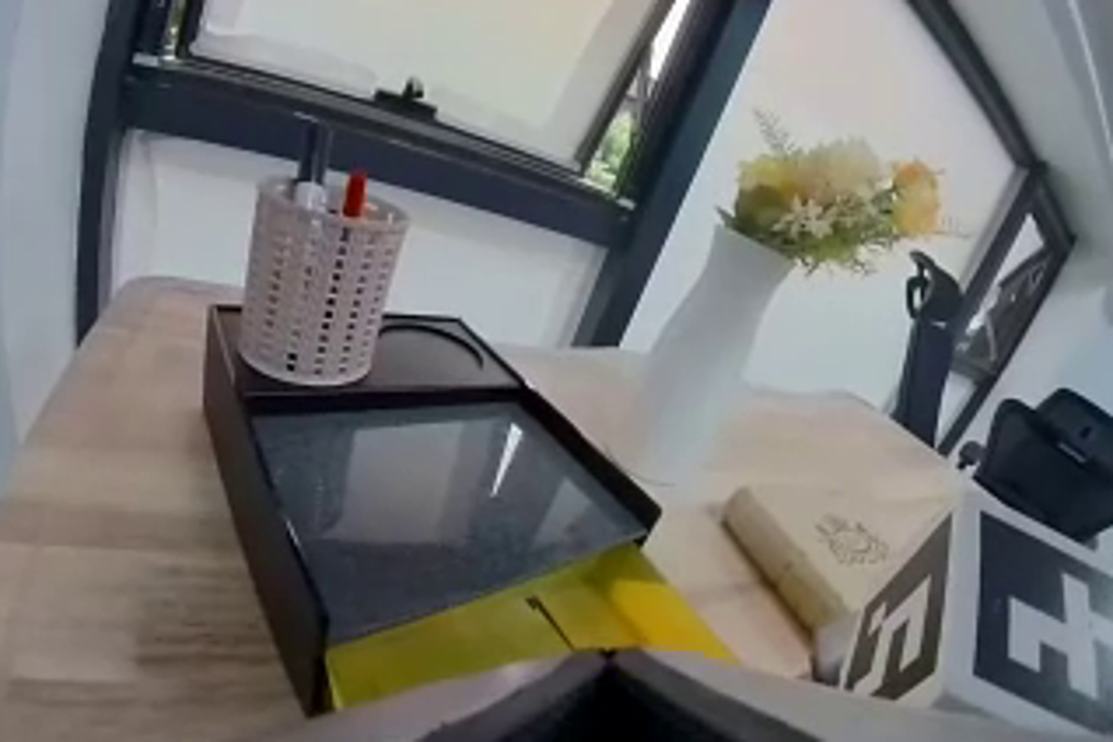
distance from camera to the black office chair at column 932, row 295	122.3cm.
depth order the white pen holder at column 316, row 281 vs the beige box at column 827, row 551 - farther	The beige box.
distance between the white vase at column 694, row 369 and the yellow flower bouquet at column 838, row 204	18.1cm.
